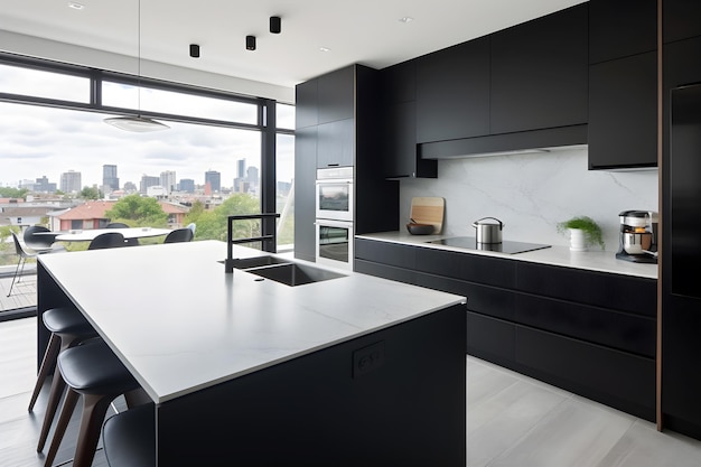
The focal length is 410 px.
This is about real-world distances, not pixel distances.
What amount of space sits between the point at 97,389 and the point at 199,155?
12.6 feet

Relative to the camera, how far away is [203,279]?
1997 mm

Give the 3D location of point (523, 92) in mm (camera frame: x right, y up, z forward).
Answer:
(1282, 1046, 3062)

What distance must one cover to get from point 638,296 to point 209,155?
4.39 metres

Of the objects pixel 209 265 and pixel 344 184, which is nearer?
pixel 209 265

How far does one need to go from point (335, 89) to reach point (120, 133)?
89.3 inches

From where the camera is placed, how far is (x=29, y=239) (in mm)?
3836

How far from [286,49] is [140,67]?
1574 millimetres

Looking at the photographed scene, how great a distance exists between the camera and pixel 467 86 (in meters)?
3.44

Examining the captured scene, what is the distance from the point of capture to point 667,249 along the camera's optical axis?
2.12 metres

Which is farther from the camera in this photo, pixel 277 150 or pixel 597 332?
pixel 277 150

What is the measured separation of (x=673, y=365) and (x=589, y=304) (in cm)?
48

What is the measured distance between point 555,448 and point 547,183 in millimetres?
2028

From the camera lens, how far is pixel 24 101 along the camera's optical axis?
368 centimetres

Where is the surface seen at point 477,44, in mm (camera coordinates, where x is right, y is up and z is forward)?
(1035, 1542, 3367)

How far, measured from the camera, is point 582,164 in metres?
3.09

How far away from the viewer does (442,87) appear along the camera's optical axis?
364 cm

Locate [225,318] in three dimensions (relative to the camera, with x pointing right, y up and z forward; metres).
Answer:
(-0.42, -0.29, 1.39)

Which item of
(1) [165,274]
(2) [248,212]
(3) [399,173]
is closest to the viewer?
(1) [165,274]

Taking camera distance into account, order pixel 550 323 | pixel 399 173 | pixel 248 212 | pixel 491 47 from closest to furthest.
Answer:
pixel 550 323, pixel 491 47, pixel 399 173, pixel 248 212

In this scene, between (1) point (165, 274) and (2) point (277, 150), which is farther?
(2) point (277, 150)

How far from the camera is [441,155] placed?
3719 mm

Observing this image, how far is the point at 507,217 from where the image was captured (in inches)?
143
